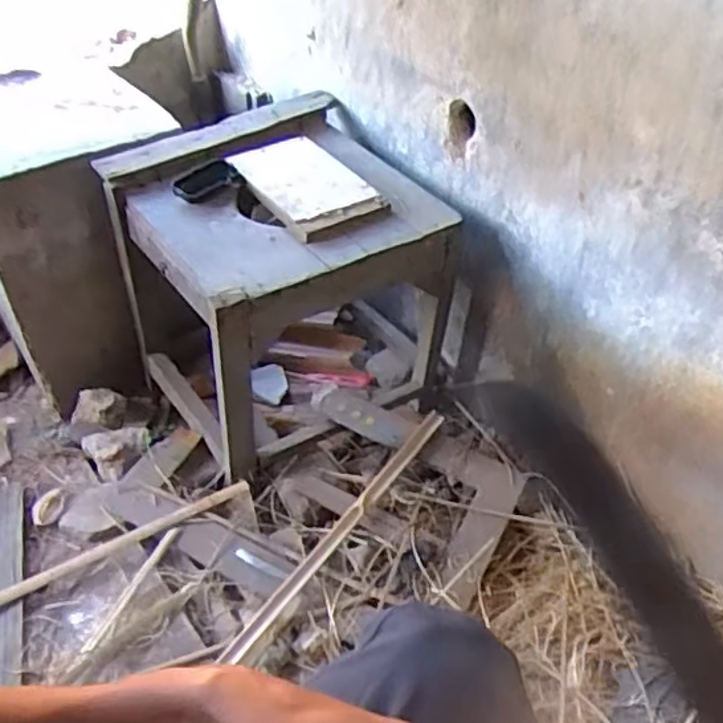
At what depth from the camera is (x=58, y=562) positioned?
117.8 cm

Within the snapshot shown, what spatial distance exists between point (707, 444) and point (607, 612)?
0.287 m

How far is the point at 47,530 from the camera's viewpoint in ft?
4.030

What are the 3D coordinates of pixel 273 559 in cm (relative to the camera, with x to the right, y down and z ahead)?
(-13.7, 30.8, 117.4)

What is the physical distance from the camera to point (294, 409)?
1496mm

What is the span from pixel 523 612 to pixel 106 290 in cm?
89.0

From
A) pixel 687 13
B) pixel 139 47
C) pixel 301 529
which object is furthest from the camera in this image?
pixel 139 47

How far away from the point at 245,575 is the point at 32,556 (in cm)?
35.1

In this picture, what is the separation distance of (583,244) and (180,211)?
60.8 cm

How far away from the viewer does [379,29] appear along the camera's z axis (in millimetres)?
1254

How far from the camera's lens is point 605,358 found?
115.6cm

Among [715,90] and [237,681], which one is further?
[715,90]

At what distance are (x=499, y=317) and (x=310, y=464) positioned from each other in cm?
42.8

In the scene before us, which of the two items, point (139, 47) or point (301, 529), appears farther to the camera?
point (139, 47)

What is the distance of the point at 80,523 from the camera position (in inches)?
48.50

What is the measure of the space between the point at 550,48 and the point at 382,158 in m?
0.388

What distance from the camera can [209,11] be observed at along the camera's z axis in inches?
62.62

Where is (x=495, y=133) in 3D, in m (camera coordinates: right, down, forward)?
(0.203, -0.345, 1.140)

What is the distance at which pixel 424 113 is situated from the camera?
1.245 m

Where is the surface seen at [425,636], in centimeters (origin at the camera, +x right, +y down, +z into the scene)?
(4.4, 18.9, 51.7)

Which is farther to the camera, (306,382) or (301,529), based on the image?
(306,382)

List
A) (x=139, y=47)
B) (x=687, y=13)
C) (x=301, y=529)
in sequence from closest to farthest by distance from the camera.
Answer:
1. (x=687, y=13)
2. (x=301, y=529)
3. (x=139, y=47)

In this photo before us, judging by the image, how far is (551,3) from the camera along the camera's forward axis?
3.188 feet
